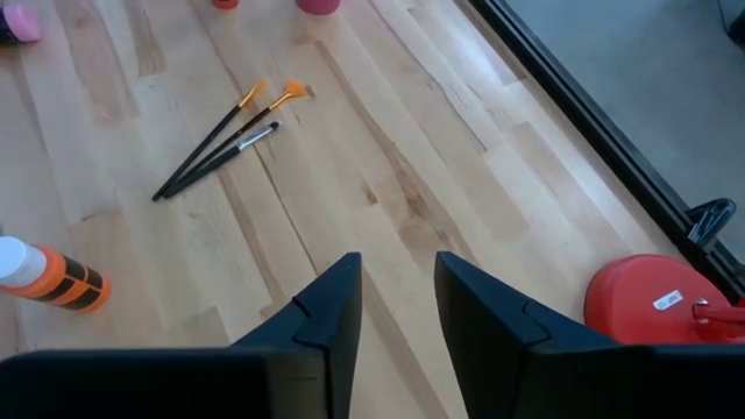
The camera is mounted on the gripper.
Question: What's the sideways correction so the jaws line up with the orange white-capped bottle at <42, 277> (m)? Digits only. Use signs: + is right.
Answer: -0.222

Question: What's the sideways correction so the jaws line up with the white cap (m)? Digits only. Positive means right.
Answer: -0.220

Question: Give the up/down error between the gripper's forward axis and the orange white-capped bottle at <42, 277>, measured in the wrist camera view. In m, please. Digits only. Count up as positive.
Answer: -0.072

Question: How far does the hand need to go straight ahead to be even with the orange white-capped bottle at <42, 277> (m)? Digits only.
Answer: 0.114

